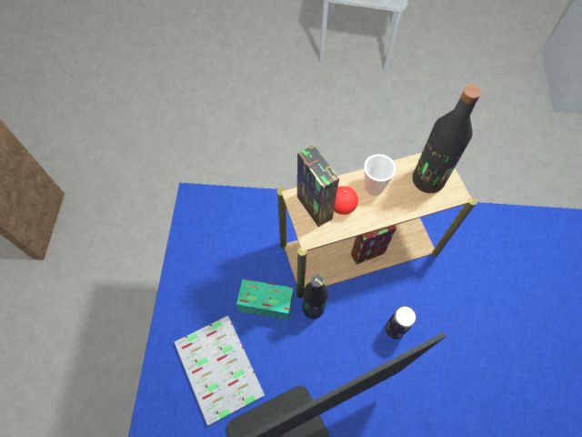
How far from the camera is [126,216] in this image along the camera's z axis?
243.7 centimetres

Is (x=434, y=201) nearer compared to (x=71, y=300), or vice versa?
(x=434, y=201)

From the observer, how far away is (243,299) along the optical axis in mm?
1244

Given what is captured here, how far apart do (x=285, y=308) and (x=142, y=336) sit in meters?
1.184

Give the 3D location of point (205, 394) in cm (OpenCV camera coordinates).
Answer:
(-21.2, 43.4, 120.1)

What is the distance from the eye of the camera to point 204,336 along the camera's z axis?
1.263 m

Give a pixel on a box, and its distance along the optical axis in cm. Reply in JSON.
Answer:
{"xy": [372, 244], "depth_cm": 125.1}

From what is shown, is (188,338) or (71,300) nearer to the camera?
(188,338)

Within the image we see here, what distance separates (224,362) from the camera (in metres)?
1.234

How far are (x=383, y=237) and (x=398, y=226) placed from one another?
0.191 meters

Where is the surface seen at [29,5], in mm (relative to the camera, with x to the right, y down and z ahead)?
(-1658, -1352, 3087)

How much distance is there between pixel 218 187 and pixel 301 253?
1.718ft

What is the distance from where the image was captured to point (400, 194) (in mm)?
1102

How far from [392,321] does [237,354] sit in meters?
0.399

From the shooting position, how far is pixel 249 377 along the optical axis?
1.219 metres

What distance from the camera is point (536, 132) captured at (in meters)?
2.657

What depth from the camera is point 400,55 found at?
2.899m

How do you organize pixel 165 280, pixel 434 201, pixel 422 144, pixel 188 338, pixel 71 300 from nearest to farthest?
pixel 434 201 → pixel 188 338 → pixel 165 280 → pixel 71 300 → pixel 422 144
